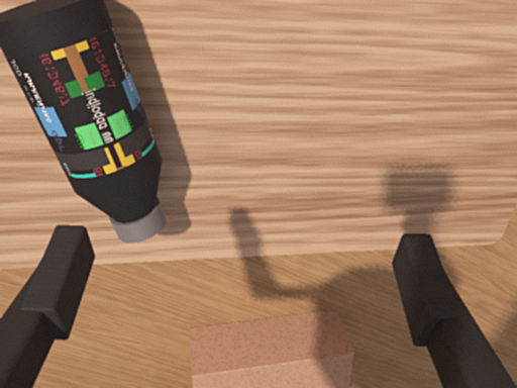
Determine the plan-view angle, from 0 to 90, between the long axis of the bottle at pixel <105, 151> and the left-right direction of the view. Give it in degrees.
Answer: 78 deg
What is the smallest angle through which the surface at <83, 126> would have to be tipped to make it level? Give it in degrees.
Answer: 1 deg
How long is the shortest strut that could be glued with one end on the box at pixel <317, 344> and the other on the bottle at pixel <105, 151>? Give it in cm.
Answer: 12.3 cm
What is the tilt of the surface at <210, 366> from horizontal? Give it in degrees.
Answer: 90 deg
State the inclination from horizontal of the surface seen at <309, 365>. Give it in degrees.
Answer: 2 deg
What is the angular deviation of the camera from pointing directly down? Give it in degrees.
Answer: 33 deg
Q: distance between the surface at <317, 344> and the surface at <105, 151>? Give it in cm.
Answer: 22.1 cm
